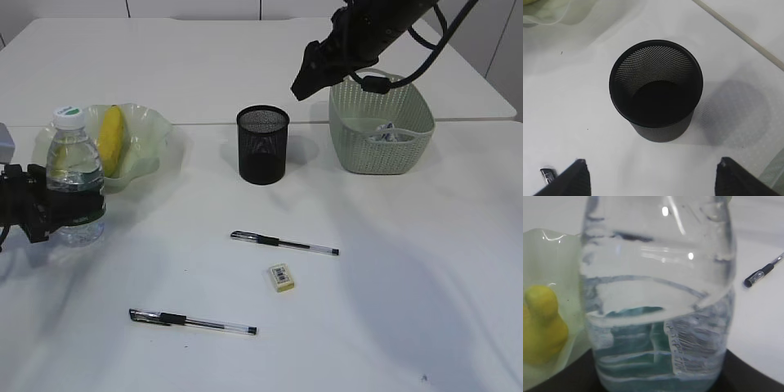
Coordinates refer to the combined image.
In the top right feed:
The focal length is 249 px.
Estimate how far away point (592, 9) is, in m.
0.370
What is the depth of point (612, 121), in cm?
32.1
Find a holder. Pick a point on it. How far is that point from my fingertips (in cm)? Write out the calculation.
Where the fingertips would meet: at (651, 165), depth ~ 12.1 cm
Holder: at (657, 89), depth ~ 32.0 cm
Ahead = object depth - fingertip depth = 32.0 - 12.1 = 19.9 cm
Right of the fingertips ~ 0.6 cm
Down from the fingertips ~ -5.6 cm
Straight-line distance = sqrt(ahead**2 + right**2 + down**2) = sqrt(19.9**2 + 0.6**2 + (-5.6)**2) = 20.7 cm
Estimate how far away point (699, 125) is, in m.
0.311
